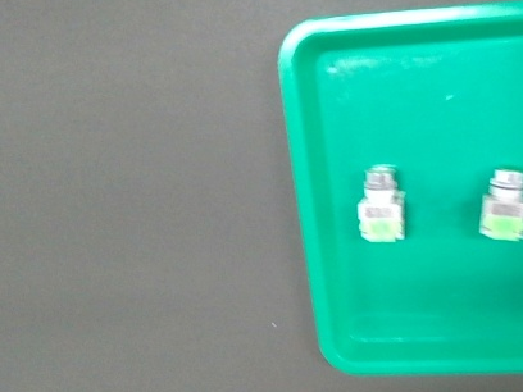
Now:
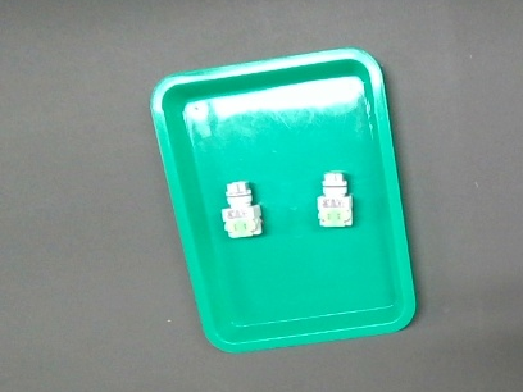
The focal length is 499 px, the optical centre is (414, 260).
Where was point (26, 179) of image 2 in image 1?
[111, 143]
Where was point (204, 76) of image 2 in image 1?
[352, 23]
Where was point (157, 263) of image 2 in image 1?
[265, 258]
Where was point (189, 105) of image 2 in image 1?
[324, 61]
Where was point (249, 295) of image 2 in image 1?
[376, 306]
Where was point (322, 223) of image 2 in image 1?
[486, 233]
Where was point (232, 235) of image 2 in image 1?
[368, 237]
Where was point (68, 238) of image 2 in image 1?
[159, 219]
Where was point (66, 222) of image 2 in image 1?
[157, 199]
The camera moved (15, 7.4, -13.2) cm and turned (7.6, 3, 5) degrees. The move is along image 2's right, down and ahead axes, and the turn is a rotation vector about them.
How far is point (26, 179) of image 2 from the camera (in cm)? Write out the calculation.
Same point in image 1: (111, 143)
Lens distortion: small
Without the rotation = (111, 143) rotated by (-7.6, -3, -5) degrees = (74, 236)
Parallax in y = 236 − 179 = 57 px
Pixels from centre = 236 − 260 = -24 px
Depth = (focal length × move down − pixels from centre × move ahead) ÷ parallax = (499 × 7.4 − (-24) × (-13.2)) ÷ 57 = (3692.6 − 316.8) ÷ 57 = 3375.8 ÷ 57 = 59.2 cm
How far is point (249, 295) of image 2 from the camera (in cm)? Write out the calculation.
Same point in image 1: (376, 306)
Lens distortion: small
Without the rotation = (376, 306) rotated by (-7.6, -3, -5) degrees = (356, 379)
Parallax in x = 356 − 249 = 107 px
Pixels from centre = 356 − 414 = -58 px
Depth = (focal length × move right − pixels from centre × move ahead) ÷ parallax = (499 × 15 − (-58) × (-13.2)) ÷ 107 = (7485 − 765.6) ÷ 107 = 6719.4 ÷ 107 = 62.8 cm
